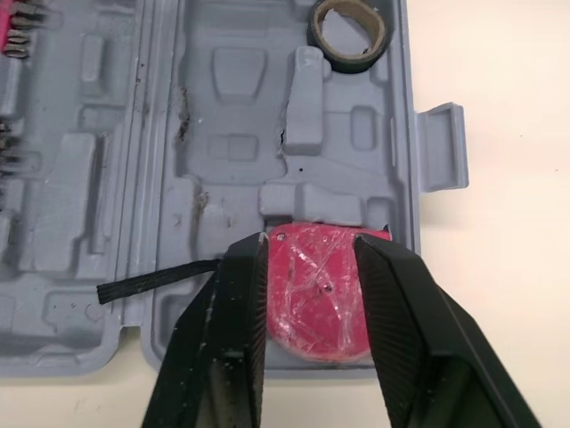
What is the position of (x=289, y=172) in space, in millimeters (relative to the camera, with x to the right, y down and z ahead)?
(3, -22, 170)

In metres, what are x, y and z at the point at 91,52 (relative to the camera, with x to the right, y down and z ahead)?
(-0.094, -0.081, 0.168)

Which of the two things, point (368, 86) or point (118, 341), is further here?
point (368, 86)

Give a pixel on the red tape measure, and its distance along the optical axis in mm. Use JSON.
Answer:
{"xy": [316, 294], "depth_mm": 148}

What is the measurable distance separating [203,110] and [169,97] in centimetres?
2.0

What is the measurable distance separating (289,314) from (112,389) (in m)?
0.088

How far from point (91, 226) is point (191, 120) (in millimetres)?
69

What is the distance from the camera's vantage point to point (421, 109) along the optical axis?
19.2 cm

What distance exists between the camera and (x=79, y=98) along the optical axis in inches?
6.74

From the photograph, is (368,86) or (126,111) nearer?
(126,111)

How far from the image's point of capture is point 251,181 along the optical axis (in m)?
0.172

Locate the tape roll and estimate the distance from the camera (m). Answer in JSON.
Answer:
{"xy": [351, 60], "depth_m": 0.174}

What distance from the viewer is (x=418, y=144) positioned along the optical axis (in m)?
0.163

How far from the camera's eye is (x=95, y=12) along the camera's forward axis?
181mm

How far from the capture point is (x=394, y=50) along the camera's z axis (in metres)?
0.175

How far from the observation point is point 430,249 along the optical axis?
0.179 m

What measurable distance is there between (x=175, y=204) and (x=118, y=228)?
25 millimetres

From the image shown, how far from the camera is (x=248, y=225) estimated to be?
16.5 cm
